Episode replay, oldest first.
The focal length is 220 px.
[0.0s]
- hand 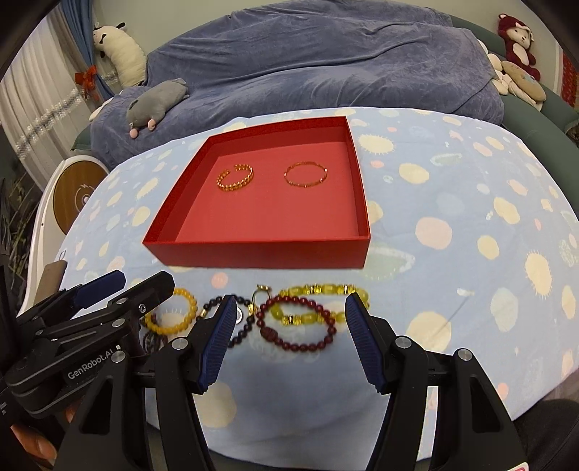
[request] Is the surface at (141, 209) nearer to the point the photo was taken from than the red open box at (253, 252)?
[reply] no
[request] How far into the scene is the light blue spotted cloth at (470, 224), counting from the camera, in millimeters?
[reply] 210 millimetres
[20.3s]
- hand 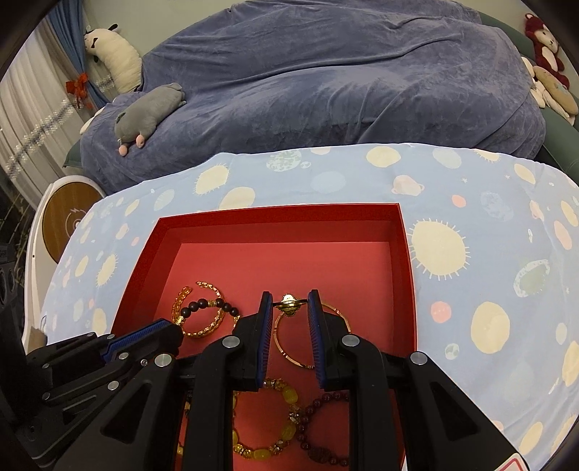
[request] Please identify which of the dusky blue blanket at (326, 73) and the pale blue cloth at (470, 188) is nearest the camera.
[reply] the pale blue cloth
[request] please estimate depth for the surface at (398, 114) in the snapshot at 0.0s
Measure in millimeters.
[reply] 391 millimetres
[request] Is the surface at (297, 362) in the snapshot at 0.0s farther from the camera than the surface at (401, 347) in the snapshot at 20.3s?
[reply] yes
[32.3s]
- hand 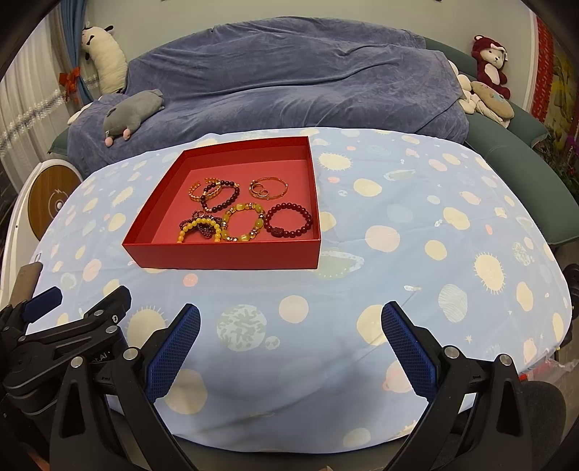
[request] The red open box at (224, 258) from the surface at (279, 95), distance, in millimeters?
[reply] 957 millimetres
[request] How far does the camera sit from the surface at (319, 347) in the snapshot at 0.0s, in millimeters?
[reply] 174 millimetres
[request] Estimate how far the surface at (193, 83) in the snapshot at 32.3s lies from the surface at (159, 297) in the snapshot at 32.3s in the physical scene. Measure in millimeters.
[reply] 1399 millimetres
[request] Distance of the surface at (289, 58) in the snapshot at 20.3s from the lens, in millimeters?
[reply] 770 millimetres
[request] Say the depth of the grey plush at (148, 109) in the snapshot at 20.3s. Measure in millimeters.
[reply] 736 millimetres
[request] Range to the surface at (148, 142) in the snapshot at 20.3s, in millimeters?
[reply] 762 millimetres
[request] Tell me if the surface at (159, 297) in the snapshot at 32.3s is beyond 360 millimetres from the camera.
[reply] no
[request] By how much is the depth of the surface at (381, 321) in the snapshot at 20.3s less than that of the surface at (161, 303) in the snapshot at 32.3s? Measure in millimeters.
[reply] 72 millimetres
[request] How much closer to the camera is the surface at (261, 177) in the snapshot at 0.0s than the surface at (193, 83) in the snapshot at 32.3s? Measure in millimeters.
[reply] 708 millimetres
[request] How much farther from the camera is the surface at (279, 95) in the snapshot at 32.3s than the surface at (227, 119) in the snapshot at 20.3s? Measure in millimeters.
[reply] 210 millimetres
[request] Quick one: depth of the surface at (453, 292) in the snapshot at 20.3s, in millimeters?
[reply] 152 millimetres
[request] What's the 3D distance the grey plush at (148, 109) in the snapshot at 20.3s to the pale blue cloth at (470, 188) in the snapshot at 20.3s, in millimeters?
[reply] 1159 millimetres
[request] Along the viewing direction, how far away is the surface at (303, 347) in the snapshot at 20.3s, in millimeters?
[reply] 160 millimetres
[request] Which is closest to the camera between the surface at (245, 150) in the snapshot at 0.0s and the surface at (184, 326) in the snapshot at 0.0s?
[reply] the surface at (184, 326) in the snapshot at 0.0s
